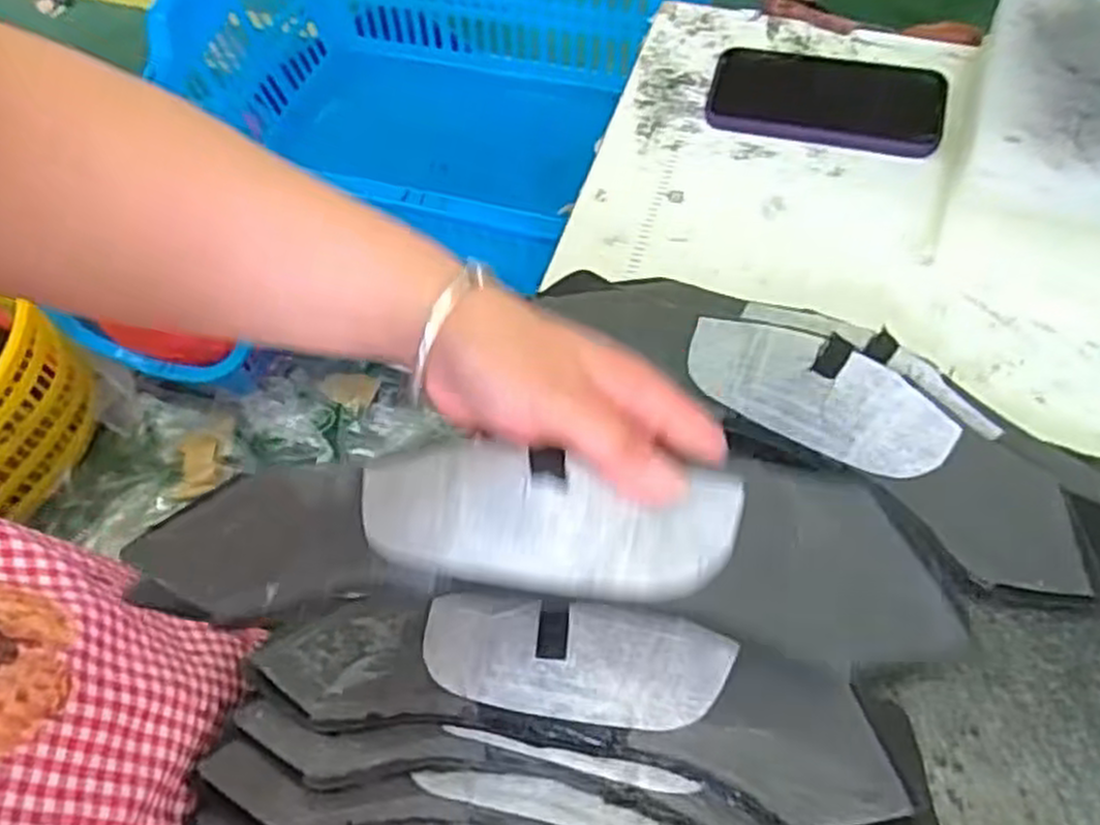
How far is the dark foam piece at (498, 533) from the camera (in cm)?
32.1
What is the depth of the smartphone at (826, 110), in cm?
58.3
